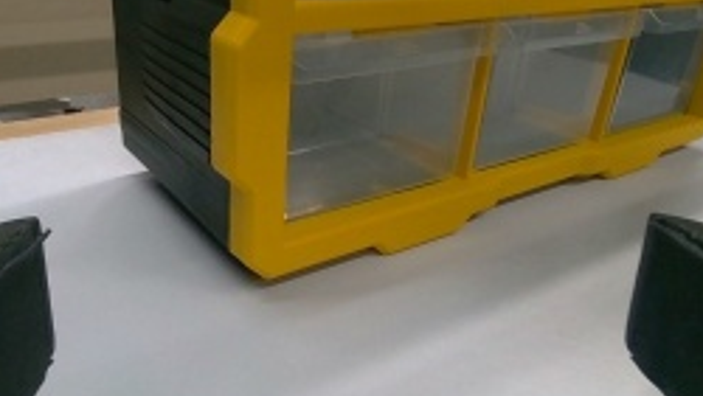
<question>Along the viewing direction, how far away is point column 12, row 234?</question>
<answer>roughly 8.2 cm</answer>
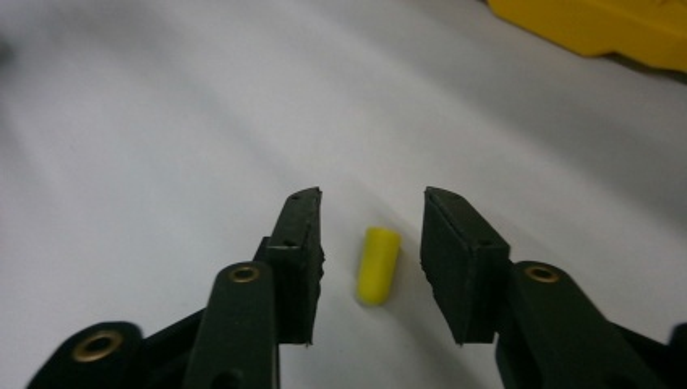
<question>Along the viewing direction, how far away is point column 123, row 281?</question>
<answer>roughly 13.1 cm</answer>
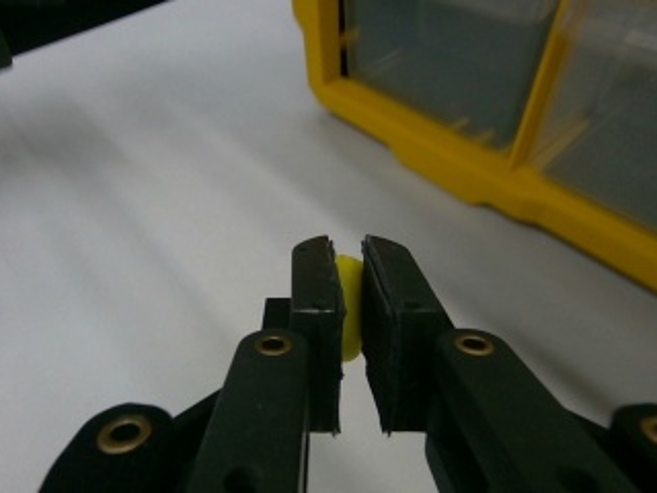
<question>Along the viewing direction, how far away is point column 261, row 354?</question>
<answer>roughly 6.7 cm</answer>
